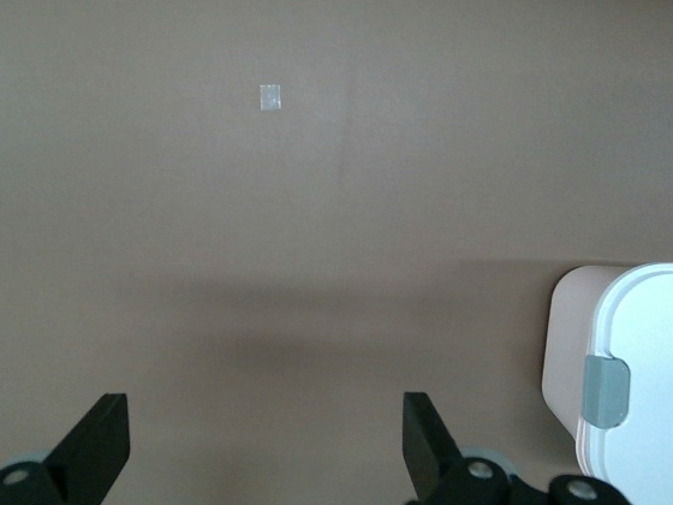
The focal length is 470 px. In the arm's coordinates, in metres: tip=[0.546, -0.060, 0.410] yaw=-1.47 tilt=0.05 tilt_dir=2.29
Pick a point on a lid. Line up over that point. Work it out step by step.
Lid: pixel (626, 438)
Where the gripper would land: (302, 238)
Gap right in the picture ~ 0.305 m
Gap up in the picture ~ -0.171 m
Picture right, in the arm's axes = (cos(yaw), sin(yaw)) = (cos(-1.47), sin(-1.47)) = (0.101, -0.995)
Picture up, in the arm's axes = (-sin(yaw), cos(yaw)) = (0.995, 0.101)
Move = gap right * picture right + gap up * picture up = 0.305 * (0.101, -0.995) + (-0.171) * (0.995, 0.101) = (-0.139, -0.321) m
Target = tip + move = (0.546, -0.060) + (-0.139, -0.321) = (0.407, -0.381) m
Length of the move = sqrt((-0.139)**2 + (-0.321)**2) = 0.350 m
Lined up before the move (within 0.02 m)? 0.350 >= 0.02, so no
